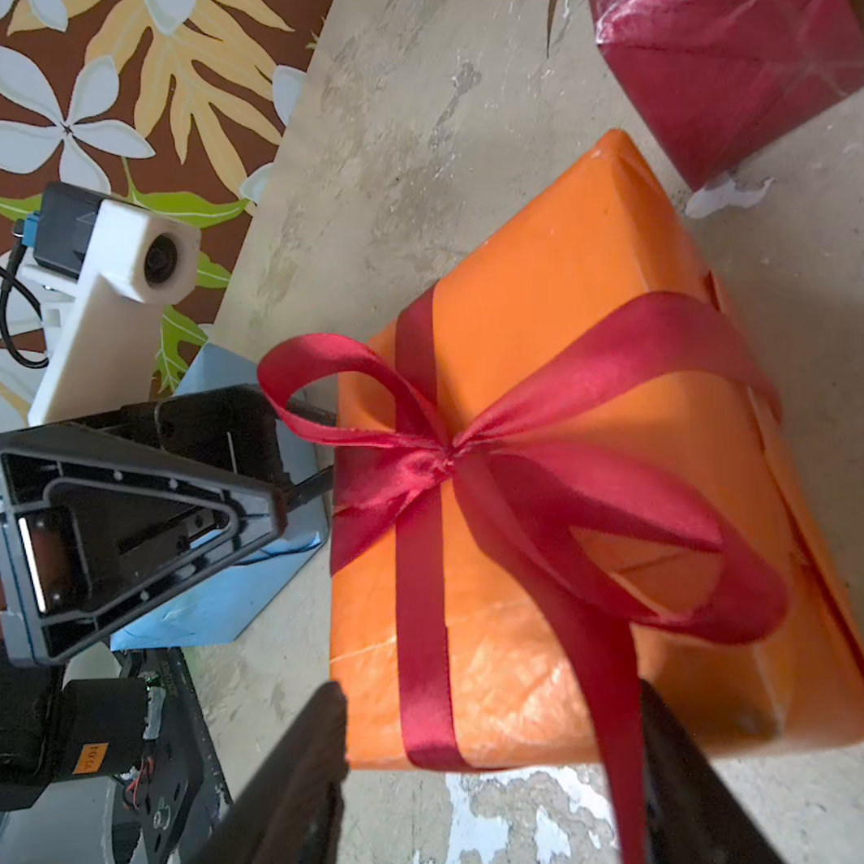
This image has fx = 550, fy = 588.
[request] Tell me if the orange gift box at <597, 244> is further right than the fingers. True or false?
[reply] true
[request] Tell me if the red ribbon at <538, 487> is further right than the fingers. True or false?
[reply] true
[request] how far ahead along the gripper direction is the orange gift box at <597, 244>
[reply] approx. 65 mm
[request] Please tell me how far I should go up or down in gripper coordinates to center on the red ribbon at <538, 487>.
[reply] 24 mm up
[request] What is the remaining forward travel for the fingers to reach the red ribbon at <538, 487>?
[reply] approx. 29 mm
